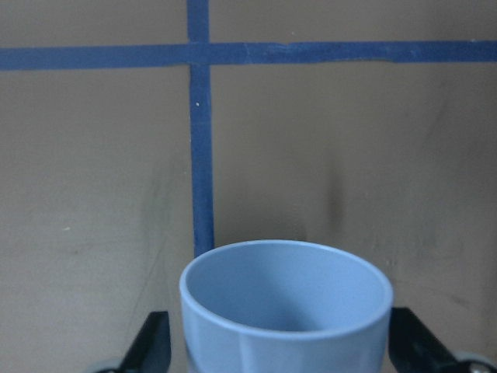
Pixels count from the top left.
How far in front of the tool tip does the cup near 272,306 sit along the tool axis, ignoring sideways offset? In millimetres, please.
9 mm along the approach axis.
